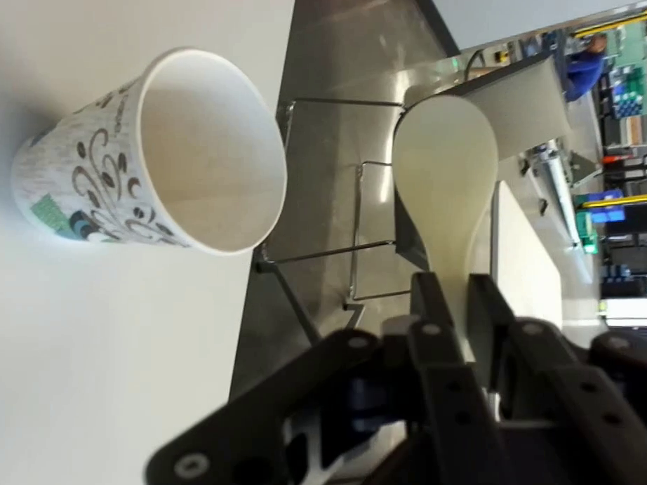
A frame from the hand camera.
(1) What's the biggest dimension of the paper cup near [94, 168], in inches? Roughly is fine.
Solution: ~4 in
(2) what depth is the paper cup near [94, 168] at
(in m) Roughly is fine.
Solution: ~0.21 m
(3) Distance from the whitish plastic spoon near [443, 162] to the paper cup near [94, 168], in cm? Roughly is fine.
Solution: ~14 cm
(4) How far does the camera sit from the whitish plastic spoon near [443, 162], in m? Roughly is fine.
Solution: ~0.18 m
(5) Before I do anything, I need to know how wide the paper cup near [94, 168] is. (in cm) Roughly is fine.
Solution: ~8 cm
